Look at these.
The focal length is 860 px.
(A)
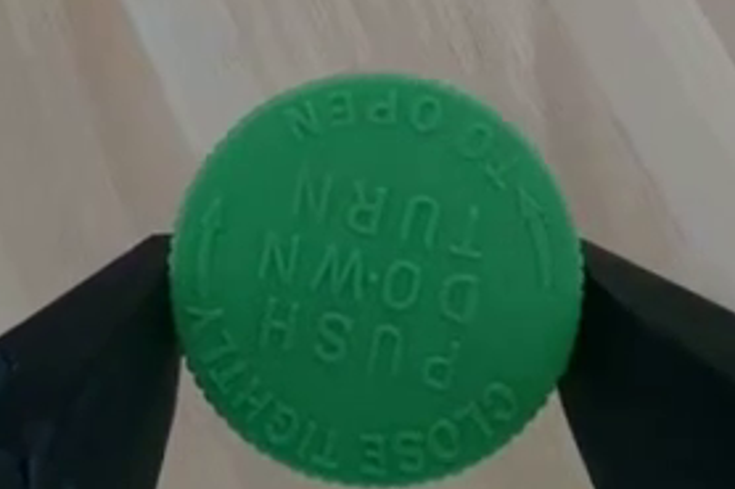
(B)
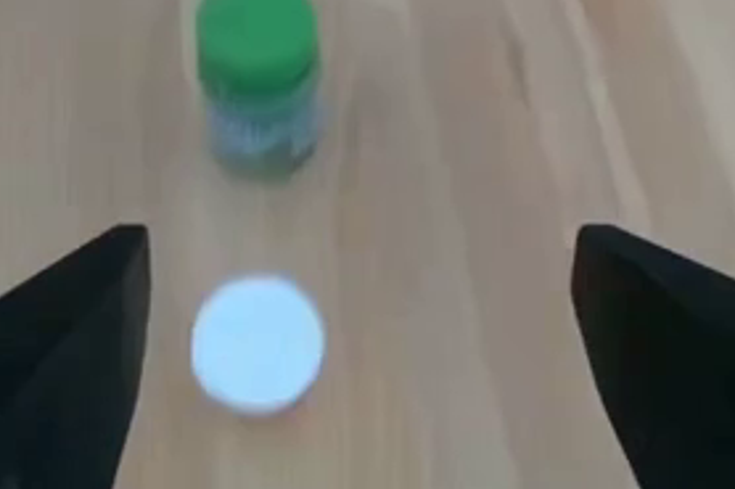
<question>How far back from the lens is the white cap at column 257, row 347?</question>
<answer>It's 29.5 centimetres away.</answer>
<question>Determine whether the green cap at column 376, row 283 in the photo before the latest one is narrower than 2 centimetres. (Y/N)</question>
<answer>N.</answer>
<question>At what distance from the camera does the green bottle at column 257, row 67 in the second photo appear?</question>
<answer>The depth is 31.0 centimetres.</answer>
